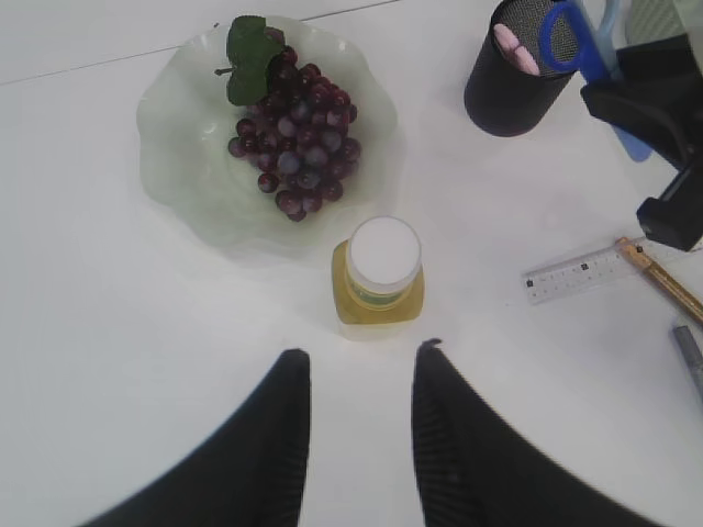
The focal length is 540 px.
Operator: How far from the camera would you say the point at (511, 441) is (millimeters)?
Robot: about 82 millimeters
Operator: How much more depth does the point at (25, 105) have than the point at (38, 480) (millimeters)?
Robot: about 83 millimeters
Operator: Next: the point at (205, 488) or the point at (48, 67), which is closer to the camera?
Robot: the point at (205, 488)
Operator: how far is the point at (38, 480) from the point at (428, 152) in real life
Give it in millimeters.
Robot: about 443 millimeters
